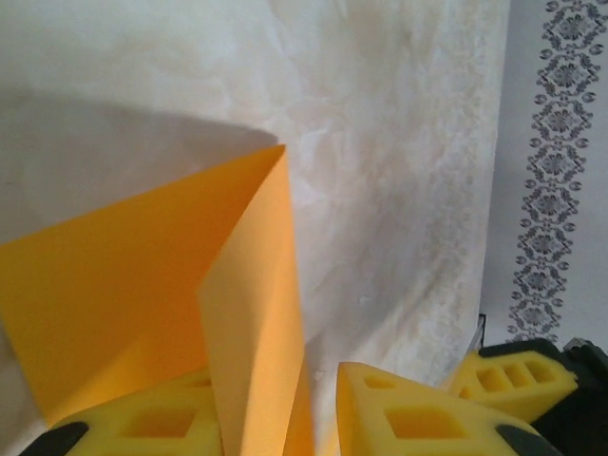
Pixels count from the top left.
Q1. Distance from camera: which is greater, point (573, 147) or point (443, 241)?
A1. Point (573, 147).

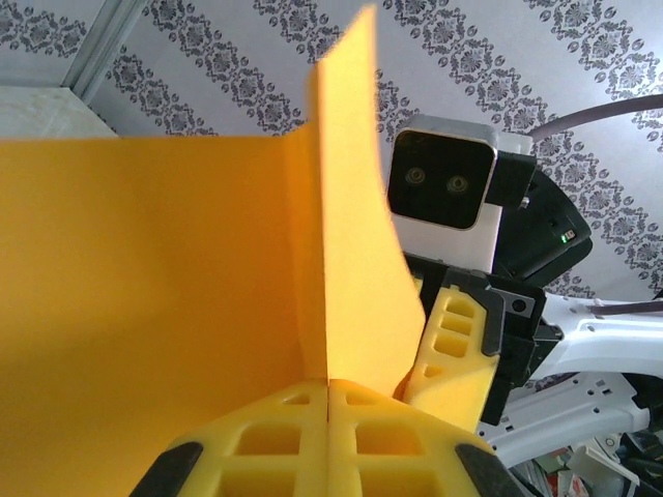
Q2. Distance from camera: which is greater, point (529, 310) or point (137, 110)?
A2. Point (137, 110).

